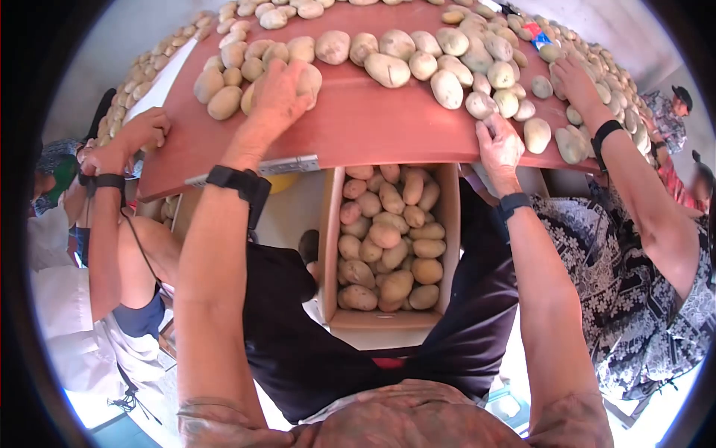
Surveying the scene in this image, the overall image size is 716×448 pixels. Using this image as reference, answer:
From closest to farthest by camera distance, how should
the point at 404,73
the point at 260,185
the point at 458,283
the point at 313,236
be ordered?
the point at 260,185 < the point at 404,73 < the point at 458,283 < the point at 313,236

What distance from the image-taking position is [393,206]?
0.539 meters

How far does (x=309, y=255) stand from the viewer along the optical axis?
62.6 centimetres

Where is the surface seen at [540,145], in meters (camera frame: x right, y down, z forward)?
(0.296, -0.155, 0.318)

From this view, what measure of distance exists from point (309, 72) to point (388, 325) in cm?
52.0

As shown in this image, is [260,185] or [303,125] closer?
[260,185]

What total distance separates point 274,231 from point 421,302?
0.498 meters

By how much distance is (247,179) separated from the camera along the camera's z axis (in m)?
0.211

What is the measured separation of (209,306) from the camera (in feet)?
0.555

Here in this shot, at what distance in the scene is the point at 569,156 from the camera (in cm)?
32.5

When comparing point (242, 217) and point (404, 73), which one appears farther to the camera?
point (404, 73)

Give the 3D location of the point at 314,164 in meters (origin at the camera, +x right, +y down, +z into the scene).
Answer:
(-0.095, -0.099, 0.324)

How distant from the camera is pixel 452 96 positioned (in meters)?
0.314

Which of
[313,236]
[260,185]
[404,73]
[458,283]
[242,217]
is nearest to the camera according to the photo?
[242,217]

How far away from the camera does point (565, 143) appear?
336 mm

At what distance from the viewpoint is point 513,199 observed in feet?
0.994

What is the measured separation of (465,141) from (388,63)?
0.180 m

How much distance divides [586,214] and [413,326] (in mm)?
467

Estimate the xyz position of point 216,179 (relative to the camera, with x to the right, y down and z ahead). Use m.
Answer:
(-0.167, -0.054, 0.190)

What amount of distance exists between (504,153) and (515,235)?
129 mm

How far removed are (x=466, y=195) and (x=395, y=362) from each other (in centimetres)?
46.0

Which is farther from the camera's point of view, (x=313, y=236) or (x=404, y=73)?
(x=313, y=236)

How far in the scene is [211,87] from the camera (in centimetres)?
25.3
